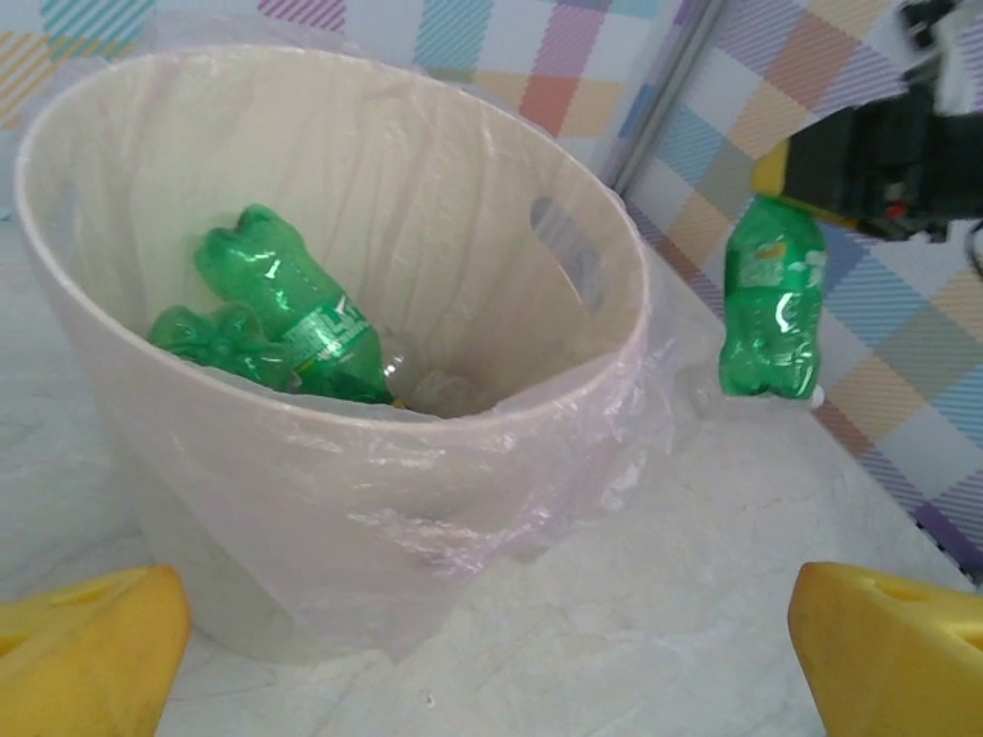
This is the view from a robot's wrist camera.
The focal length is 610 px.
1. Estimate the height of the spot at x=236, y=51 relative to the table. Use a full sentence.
Measured up from the table, the spot at x=236, y=51 is at 29.6 cm.
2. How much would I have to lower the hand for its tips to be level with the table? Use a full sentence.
The tool tip's height over the table is 35.2 cm.
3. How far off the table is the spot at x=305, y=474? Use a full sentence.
The spot at x=305, y=474 is 28.3 cm above the table.
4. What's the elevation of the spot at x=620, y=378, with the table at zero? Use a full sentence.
Measured up from the table, the spot at x=620, y=378 is at 29.6 cm.
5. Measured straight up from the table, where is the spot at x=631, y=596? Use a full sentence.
Relative to the table, the height of the spot at x=631, y=596 is 0.0 cm.
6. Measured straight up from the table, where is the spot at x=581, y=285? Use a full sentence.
Relative to the table, the height of the spot at x=581, y=285 is 24.9 cm.
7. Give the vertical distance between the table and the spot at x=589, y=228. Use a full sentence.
Relative to the table, the height of the spot at x=589, y=228 is 27.8 cm.
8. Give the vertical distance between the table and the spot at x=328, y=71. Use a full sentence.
The spot at x=328, y=71 is 28.9 cm above the table.
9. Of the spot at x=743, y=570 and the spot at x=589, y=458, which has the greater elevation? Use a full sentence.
The one that's higher is the spot at x=589, y=458.
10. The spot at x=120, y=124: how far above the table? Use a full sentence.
Measured up from the table, the spot at x=120, y=124 is at 27.3 cm.
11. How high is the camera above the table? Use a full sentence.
The lens's height over the table is 43.9 cm.
